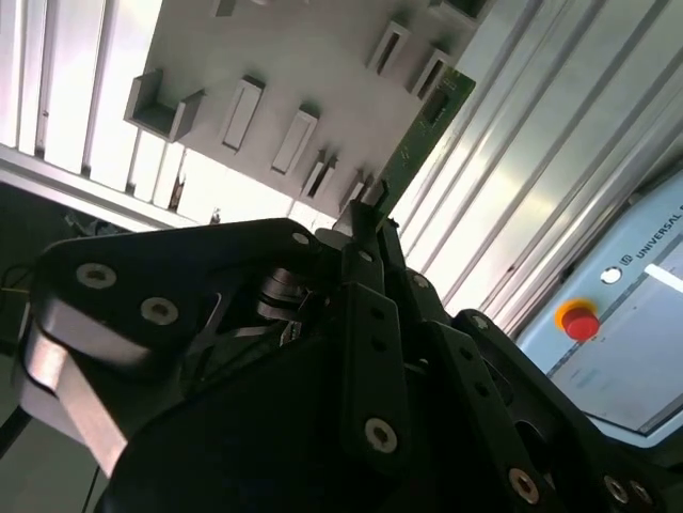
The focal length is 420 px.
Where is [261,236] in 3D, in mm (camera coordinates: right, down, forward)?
(-20, -4, 109)

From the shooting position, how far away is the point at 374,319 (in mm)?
92

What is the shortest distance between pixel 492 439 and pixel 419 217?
322 mm

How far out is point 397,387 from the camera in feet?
0.25

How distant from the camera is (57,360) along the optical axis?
2.83 inches

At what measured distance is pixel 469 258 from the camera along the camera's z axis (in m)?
0.41

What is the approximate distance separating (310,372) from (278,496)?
2.4 centimetres

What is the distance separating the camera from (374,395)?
0.235 feet

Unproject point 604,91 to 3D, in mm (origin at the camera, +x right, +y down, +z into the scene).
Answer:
(206, -126, 325)

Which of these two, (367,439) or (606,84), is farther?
(606,84)

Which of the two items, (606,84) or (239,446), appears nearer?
(239,446)

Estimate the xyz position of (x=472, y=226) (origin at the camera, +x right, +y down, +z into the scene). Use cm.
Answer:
(12.1, -2.5, 38.8)

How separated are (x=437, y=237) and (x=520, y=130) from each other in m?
0.12

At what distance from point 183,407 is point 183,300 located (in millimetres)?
22

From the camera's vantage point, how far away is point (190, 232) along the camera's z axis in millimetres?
97

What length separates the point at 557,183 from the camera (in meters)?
0.36

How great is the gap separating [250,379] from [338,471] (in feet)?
0.07

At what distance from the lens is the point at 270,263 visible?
10.7cm

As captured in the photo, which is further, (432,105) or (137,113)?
(137,113)

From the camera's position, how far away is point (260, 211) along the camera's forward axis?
38.6 cm

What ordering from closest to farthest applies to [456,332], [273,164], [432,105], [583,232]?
[456,332], [432,105], [273,164], [583,232]

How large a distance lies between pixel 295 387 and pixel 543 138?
1.125 feet

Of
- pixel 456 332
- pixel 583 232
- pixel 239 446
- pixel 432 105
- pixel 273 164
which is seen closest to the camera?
pixel 239 446
